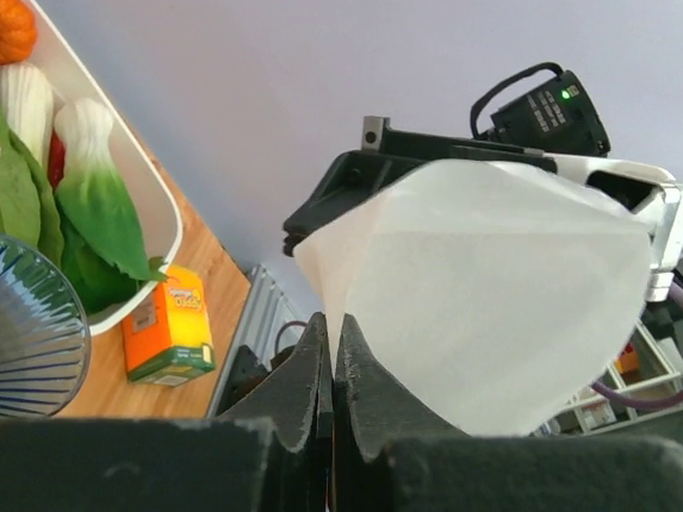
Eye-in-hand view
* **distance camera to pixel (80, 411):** 48.1 cm
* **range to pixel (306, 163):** 85.7 cm
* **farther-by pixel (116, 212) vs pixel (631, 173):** 25.3 cm
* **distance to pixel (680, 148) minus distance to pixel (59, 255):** 36.7 cm
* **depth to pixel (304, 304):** 100.0 cm
